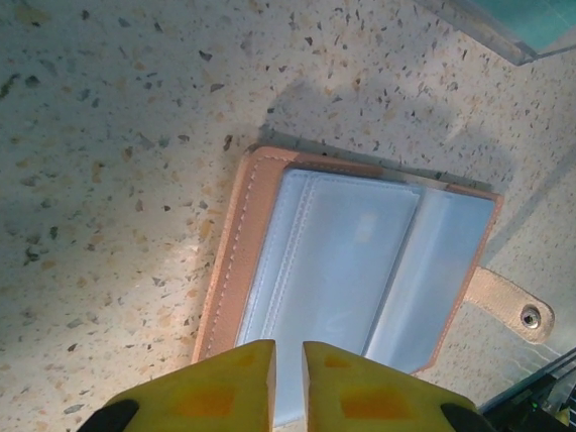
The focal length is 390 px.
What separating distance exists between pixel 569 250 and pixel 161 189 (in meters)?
0.364

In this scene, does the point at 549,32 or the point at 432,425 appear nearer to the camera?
the point at 432,425

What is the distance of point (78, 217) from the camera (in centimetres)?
8.7

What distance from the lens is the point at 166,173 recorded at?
96 millimetres

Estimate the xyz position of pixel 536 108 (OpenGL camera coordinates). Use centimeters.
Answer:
(12.8, 5.5, -20.2)

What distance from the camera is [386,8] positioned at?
11.9 centimetres

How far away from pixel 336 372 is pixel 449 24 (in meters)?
0.126

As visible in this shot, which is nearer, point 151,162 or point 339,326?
point 151,162

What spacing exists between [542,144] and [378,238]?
148 mm

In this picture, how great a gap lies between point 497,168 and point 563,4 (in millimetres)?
80

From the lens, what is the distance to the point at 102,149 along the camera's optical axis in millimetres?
85

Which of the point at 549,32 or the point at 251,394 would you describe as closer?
the point at 251,394

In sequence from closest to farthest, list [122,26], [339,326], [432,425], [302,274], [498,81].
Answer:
[432,425] < [122,26] < [302,274] < [339,326] < [498,81]

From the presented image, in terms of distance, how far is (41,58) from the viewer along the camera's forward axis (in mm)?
73

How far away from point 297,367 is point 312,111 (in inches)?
3.52

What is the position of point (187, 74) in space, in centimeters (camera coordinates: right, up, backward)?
(-2.3, 3.3, -9.0)

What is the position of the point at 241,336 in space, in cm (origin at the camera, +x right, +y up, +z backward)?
(-1.4, -3.7, -12.0)

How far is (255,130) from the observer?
0.107 m

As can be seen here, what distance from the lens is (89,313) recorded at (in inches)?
3.81

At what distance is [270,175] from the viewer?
0.106 metres

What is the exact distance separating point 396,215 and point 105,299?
98mm

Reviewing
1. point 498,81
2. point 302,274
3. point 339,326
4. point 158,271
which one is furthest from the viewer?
point 498,81

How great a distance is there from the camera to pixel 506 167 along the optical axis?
0.676 feet
